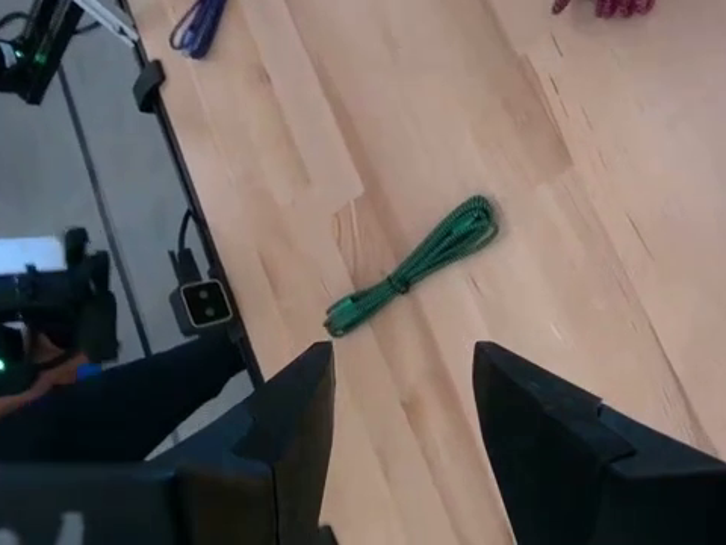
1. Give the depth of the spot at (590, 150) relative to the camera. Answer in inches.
around 10.8 in
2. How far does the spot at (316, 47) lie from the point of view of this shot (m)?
around 0.389 m
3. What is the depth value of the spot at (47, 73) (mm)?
around 687 mm
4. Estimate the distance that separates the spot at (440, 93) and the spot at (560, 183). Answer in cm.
around 10.2 cm
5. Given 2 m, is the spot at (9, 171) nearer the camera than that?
no
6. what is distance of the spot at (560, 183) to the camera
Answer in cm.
around 28.7 cm
